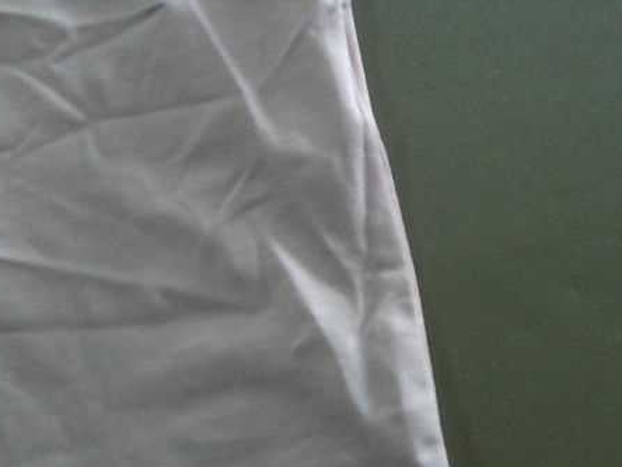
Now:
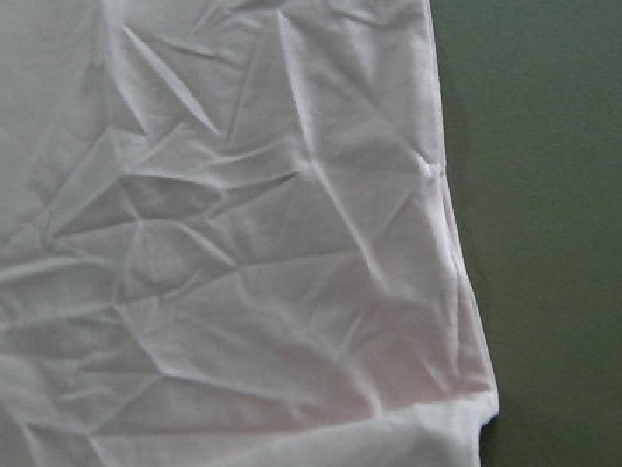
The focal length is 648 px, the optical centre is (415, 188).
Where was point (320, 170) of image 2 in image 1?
[194, 2]
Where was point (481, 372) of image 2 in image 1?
[393, 246]
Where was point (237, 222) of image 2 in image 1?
[89, 67]
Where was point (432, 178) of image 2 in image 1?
[332, 7]
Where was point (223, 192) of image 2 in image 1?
[72, 30]
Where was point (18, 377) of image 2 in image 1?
out of view
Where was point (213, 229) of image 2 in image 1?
[58, 76]
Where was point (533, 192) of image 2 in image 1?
[458, 25]
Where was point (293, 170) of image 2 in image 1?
[161, 0]
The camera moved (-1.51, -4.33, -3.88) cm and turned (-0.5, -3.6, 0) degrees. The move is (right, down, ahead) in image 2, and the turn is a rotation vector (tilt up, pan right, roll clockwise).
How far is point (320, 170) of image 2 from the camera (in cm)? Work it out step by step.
In image 1: (194, 2)
Lens distortion: small
With the camera's turn undone = (194, 2) rotated by (0.5, 3.6, 0) degrees = (238, -1)
Shift in y = -1 - 170 = -171 px
Pixels from centre = -1 - 188 = -189 px
Depth = (focal length · move down - pixels from centre · move ahead) / shift = (648 · (-4.33) - (-189) · (-3.88)) / (-171) = (-2805.84 - 733.32) / (-171) = -3539.16 / (-171) = 20.7 cm
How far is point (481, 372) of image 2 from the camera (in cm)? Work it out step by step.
In image 1: (393, 246)
Lens distortion: small
With the camera's turn undone = (393, 246) rotated by (0.5, 3.6, 0) degrees = (434, 240)
Shift in y = 240 - 372 = -132 px
Pixels from centre = 240 - 188 = 52 px
Depth = (focal length · move down - pixels from centre · move ahead) / shift = (648 · (-4.33) - 52 · (-3.88)) / (-132) = (-2805.84 - (-201.76)) / (-132) = -2604.08 / (-132) = 19.7 cm
